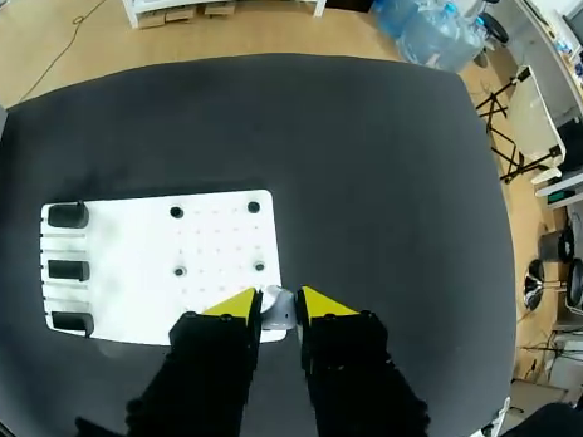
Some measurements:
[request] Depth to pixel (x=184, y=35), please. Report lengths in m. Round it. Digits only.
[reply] 1.12
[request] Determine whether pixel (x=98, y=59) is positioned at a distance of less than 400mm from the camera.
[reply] No
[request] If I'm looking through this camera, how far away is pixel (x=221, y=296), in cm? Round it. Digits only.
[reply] 25
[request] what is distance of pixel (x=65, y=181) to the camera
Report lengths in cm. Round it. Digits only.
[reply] 24
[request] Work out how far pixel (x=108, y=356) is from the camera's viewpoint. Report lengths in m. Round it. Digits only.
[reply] 0.22
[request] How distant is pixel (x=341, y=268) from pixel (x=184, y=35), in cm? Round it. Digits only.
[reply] 149
